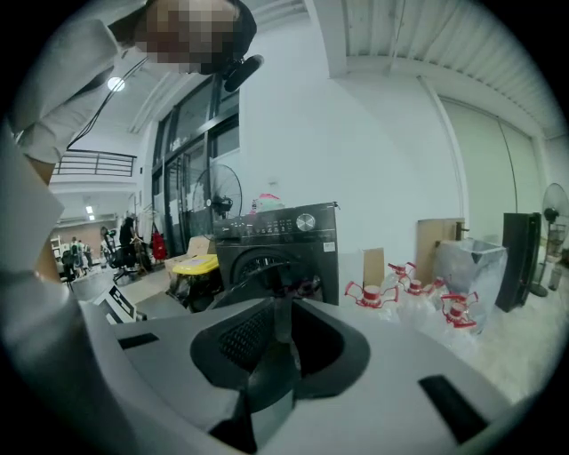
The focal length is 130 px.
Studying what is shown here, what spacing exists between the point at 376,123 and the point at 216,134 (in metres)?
2.54

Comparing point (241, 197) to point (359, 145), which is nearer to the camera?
point (359, 145)

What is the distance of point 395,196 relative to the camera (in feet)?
3.25

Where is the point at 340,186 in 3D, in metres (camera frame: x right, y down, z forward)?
(0.528, -0.411, 1.146)

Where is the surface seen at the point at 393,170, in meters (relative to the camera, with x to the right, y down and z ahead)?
(0.999, -0.552, 0.960)

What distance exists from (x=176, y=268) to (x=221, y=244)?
609 millimetres

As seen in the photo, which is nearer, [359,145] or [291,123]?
[359,145]

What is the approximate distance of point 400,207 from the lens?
0.98 metres

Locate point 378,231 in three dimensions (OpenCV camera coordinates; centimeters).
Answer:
(86.3, 0.7, 107.7)

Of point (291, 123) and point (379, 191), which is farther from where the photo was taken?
point (291, 123)

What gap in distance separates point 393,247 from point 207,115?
3660 millimetres

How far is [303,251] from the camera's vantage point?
50.3 cm

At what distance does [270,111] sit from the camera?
1256 mm

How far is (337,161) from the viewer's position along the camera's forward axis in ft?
3.69

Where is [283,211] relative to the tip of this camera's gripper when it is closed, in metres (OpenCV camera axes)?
(0.005, -0.124, 0.398)

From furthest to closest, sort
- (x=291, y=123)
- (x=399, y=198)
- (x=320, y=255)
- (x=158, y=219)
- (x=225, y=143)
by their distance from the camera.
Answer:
1. (x=158, y=219)
2. (x=225, y=143)
3. (x=291, y=123)
4. (x=399, y=198)
5. (x=320, y=255)

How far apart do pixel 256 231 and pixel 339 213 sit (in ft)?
2.95

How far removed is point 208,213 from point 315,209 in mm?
2220

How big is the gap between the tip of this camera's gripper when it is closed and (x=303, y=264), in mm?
420

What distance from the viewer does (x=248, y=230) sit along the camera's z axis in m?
0.57

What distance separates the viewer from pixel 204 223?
226.4cm

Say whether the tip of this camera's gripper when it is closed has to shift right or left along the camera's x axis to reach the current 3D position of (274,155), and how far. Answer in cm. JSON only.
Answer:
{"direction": "left", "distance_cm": 9.2}

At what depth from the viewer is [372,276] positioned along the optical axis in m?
1.01

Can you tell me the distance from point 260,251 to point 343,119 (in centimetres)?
144.4

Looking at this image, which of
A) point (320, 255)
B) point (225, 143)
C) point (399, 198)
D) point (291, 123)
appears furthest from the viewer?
point (225, 143)

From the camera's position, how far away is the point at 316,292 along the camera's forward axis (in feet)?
1.66

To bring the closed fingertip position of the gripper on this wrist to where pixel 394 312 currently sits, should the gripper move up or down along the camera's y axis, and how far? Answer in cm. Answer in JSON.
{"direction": "down", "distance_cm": 26.2}
